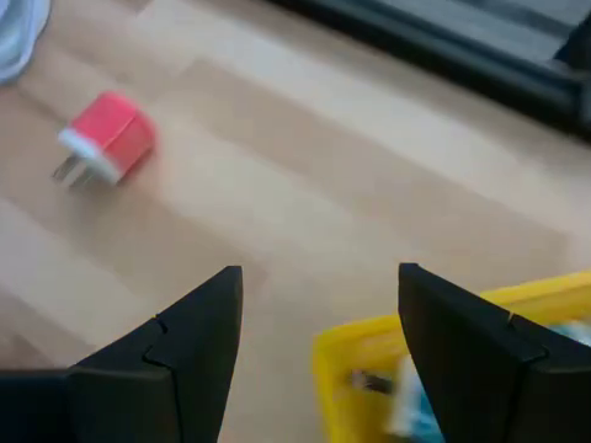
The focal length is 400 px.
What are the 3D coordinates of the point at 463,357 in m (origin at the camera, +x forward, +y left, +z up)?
(0.074, -0.031, -0.025)

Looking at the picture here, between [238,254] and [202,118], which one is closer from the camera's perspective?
[238,254]

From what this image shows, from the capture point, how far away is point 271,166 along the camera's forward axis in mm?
208

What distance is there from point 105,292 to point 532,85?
0.23 meters

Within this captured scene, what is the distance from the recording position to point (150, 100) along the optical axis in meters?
0.23

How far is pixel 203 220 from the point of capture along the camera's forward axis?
0.654 feet

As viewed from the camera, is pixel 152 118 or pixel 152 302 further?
pixel 152 118

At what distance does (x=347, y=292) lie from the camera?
0.18 m

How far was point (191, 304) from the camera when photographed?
0.266ft

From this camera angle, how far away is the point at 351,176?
20.4cm

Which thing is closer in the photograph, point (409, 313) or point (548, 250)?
point (409, 313)

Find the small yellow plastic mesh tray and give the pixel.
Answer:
(559, 291)

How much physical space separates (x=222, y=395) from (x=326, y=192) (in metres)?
0.13

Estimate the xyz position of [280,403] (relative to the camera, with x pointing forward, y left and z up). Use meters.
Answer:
(0.169, 0.007, -0.077)

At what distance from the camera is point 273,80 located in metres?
0.23

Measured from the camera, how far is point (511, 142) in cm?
20.7

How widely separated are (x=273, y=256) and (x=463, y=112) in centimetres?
12.7

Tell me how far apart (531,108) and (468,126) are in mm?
32
